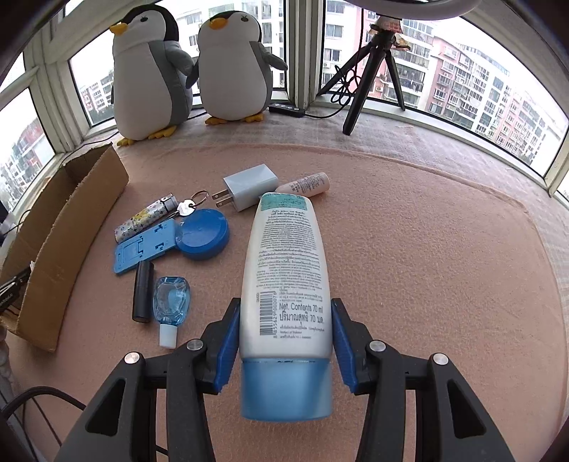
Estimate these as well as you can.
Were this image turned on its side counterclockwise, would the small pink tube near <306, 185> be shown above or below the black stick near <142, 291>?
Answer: above
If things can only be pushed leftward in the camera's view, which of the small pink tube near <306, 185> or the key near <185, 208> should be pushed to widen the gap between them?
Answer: the key
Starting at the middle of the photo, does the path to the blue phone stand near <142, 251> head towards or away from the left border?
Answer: towards
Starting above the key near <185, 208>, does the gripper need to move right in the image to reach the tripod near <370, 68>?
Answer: yes
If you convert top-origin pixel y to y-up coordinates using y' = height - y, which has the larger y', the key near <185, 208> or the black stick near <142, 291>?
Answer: the key
